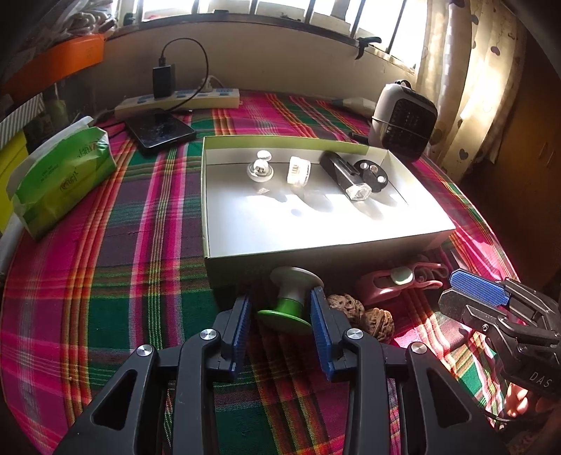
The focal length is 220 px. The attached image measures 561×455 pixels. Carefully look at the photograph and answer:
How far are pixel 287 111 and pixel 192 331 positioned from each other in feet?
1.370

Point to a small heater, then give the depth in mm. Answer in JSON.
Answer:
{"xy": [403, 121], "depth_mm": 270}

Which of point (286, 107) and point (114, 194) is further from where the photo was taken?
point (286, 107)

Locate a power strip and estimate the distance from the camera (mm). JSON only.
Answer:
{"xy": [176, 99], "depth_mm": 304}

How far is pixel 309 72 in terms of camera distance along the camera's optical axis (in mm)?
451

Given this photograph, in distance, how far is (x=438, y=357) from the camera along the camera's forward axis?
12.3 cm

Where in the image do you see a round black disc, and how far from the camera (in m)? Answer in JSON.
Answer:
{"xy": [372, 172], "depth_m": 0.235}

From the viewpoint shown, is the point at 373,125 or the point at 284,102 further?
the point at 284,102

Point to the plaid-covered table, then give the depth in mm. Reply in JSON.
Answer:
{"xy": [105, 280], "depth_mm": 119}

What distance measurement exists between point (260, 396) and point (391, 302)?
0.120 metres

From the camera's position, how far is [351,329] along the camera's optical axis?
8.0 cm

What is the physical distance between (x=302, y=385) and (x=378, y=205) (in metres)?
0.199

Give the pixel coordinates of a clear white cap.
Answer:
[299,170]

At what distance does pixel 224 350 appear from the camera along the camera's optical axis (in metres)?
0.073

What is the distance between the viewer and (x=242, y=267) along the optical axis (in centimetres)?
12.4

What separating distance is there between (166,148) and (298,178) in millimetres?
171

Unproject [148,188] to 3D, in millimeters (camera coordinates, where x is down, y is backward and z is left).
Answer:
(-50, -183, 132)

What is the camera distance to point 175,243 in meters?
0.151

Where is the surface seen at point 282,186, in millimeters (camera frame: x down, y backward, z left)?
(-51, -211, -2)

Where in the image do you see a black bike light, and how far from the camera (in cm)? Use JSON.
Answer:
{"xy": [345, 173], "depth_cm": 21.6}

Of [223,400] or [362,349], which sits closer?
[362,349]

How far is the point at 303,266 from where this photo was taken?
13.9 cm

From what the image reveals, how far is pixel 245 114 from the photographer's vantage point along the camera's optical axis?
334 millimetres
